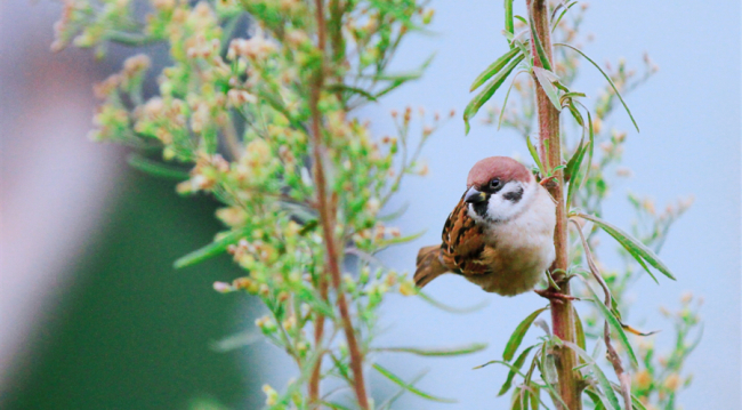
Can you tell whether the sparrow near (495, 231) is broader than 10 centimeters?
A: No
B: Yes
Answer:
A
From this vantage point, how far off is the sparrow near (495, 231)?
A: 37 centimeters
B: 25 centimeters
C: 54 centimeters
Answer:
C
